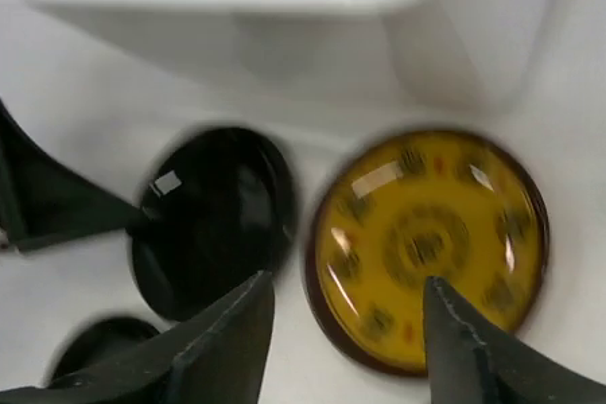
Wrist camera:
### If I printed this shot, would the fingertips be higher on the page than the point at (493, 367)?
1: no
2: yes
2

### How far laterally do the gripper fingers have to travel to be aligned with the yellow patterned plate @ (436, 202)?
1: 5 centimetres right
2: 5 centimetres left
1

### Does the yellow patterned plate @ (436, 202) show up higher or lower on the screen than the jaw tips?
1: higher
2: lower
1

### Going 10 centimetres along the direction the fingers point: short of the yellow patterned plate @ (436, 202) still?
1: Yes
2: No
1

